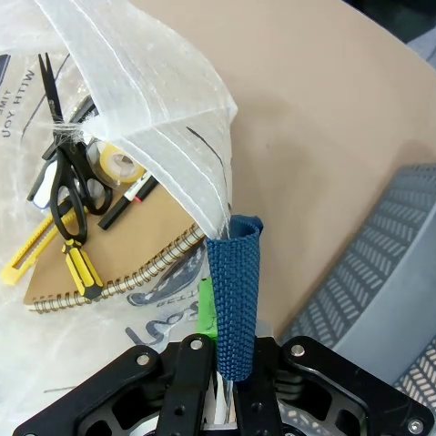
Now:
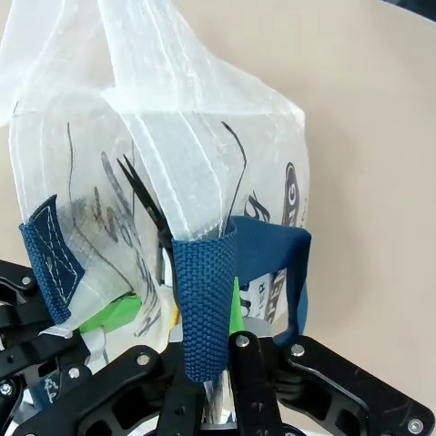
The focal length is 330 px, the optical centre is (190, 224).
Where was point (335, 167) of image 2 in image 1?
[255, 130]
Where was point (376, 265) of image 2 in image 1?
[274, 242]
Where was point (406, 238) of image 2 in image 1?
[312, 222]
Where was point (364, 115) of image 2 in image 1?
[298, 90]
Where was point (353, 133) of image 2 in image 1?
[282, 103]
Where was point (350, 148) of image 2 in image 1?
[275, 117]
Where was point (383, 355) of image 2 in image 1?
hidden
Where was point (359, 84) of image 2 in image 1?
[303, 61]
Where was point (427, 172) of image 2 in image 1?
[350, 163]
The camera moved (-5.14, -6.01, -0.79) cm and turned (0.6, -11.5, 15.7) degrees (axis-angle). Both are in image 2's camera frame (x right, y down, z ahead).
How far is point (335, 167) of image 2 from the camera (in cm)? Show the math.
Match in image 1: (255, 130)
Lens distortion: too large to triangulate
Estimated depth ≈ 33.6 cm
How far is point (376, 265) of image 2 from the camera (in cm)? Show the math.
Match in image 1: (274, 242)
Lens distortion: too large to triangulate
Estimated depth ≈ 34.3 cm
